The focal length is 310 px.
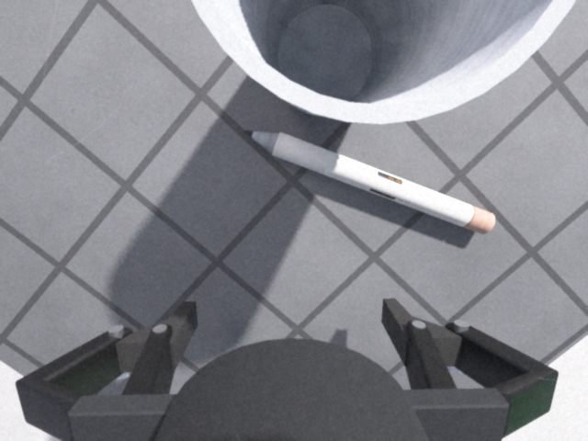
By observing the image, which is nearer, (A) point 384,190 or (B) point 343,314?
(A) point 384,190

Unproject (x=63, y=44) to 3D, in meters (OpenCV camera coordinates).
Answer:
(-0.098, -0.075, 0.133)

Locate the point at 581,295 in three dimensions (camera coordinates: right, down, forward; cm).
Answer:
(14.8, 3.8, 16.0)

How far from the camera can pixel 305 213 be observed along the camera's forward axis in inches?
5.90

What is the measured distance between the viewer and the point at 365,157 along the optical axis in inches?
5.67

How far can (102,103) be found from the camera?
13.8cm

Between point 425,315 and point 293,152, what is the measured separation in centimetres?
10.9

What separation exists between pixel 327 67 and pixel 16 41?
5.20 inches

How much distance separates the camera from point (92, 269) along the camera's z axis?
0.512 feet

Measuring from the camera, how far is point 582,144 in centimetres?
14.3

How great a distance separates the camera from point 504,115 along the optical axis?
0.140m

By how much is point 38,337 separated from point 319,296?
0.150 meters

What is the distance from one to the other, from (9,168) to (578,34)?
25.9 cm

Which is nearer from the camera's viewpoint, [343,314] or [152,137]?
[152,137]

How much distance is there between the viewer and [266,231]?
0.152 meters

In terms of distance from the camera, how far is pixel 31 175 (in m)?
0.145
